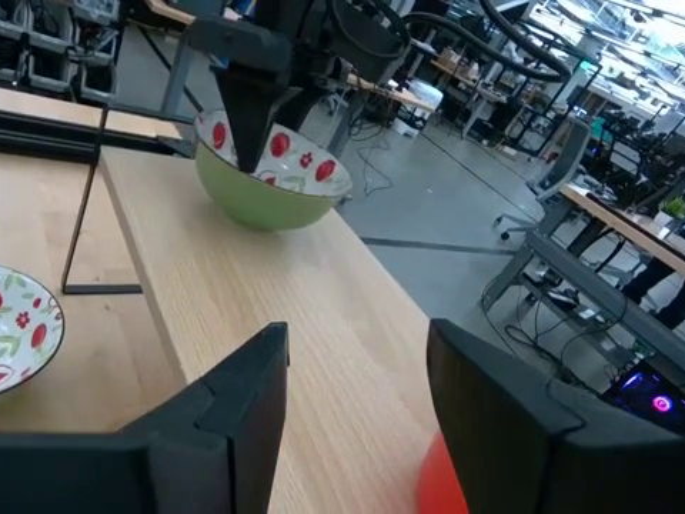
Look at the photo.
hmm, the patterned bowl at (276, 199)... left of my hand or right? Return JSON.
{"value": "left"}
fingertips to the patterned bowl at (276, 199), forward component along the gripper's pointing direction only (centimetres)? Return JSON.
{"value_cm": 18.4}
